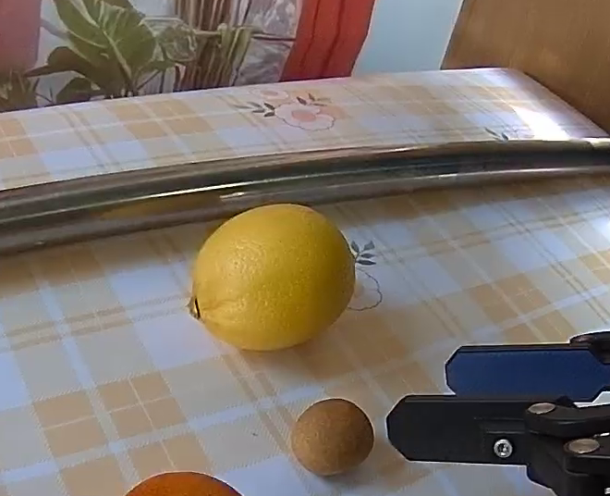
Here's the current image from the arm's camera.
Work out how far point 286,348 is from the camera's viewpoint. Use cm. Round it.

Roughly 26 cm.

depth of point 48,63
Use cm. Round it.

Somewhere near 66 cm.

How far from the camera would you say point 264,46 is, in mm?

The camera is 753 mm from point 264,46.

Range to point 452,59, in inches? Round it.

28 in from the camera.

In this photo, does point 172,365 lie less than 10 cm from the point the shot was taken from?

No

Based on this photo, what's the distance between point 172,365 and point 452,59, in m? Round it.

Approximately 0.57 m.

